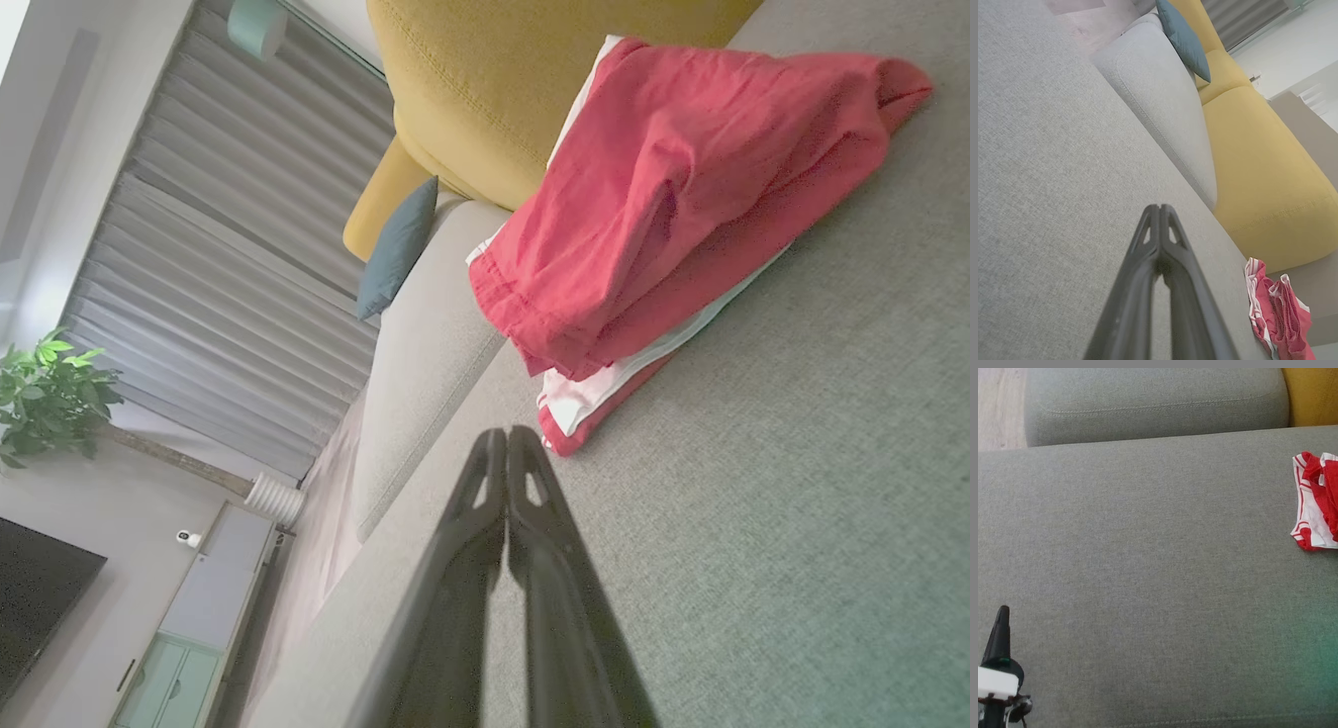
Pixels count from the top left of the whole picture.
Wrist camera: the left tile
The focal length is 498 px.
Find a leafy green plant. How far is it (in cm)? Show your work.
Position in the image: (47, 400)
Edge pixels: (29, 350), (69, 452)
Size in pixels = √((69 - 29)² + (452 - 350)²) = 110 px
Actual size ≈ 66.3 cm
Depth = focal length × actual size / size in pixels = 498 × 66.3 / 110 = 300.2 cm
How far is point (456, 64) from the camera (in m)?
0.48
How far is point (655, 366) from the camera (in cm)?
23.2
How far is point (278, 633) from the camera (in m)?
2.33
